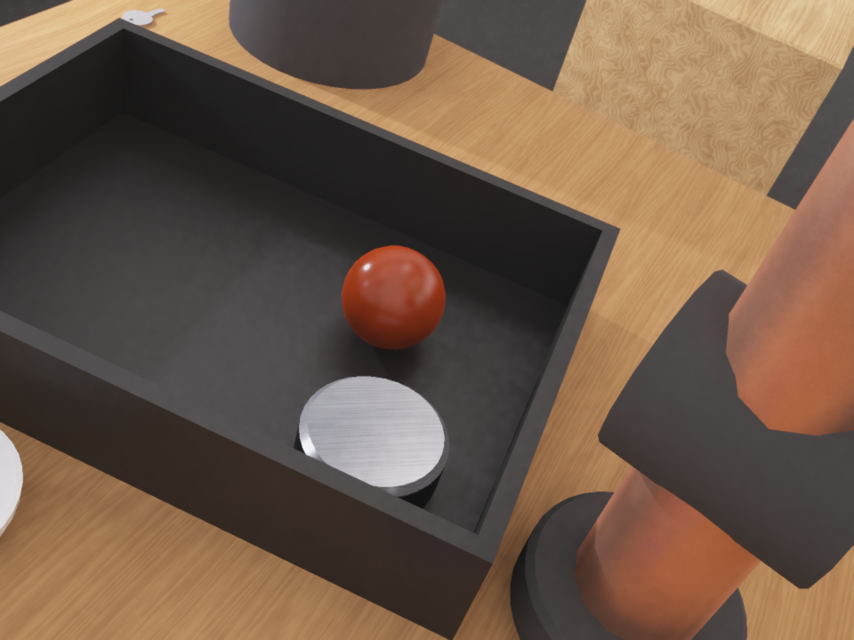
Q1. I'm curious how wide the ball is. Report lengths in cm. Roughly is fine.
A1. About 6 cm.

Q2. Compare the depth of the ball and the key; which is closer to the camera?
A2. The ball.

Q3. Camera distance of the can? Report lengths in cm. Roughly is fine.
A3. About 51 cm.

